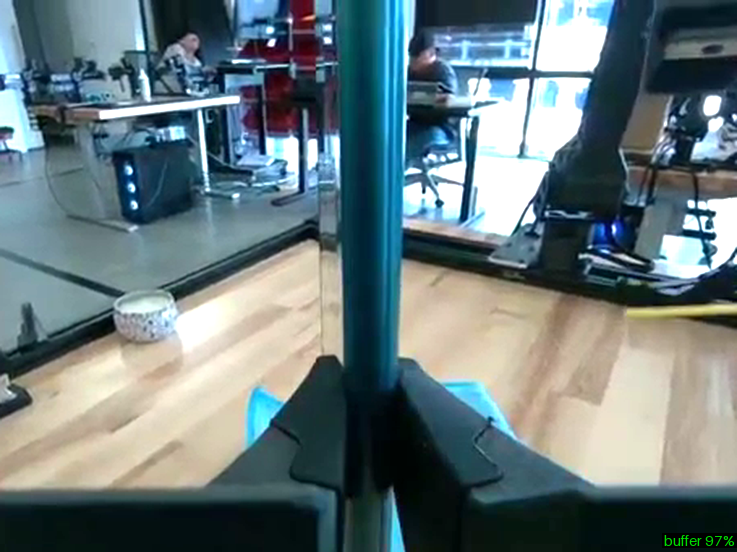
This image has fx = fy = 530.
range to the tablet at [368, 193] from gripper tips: 4.6 centimeters
